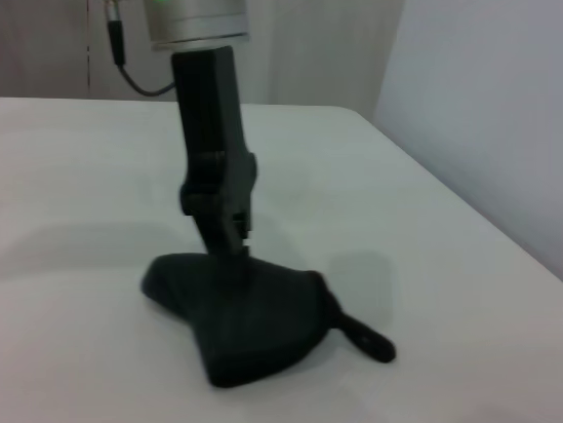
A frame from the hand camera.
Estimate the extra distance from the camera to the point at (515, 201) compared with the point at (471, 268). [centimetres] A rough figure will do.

10

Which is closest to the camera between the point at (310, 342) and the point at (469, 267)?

point at (310, 342)

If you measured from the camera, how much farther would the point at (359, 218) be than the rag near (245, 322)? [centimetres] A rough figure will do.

19

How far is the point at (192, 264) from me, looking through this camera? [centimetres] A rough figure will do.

42

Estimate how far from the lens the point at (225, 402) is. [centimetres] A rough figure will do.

35

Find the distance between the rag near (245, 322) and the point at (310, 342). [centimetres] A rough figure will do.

4

